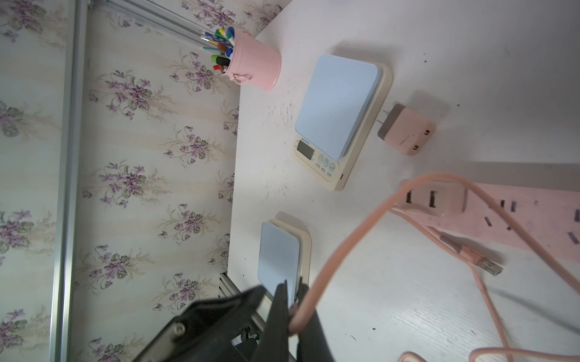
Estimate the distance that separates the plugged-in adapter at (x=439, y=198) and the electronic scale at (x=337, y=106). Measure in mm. 185 millimetres
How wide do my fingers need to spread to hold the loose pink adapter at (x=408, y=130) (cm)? 5.0 centimetres
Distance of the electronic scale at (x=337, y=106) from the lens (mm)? 297 millimetres
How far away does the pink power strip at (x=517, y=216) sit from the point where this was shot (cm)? 15.6 centimetres
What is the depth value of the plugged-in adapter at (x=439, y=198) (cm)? 15.9 centimetres
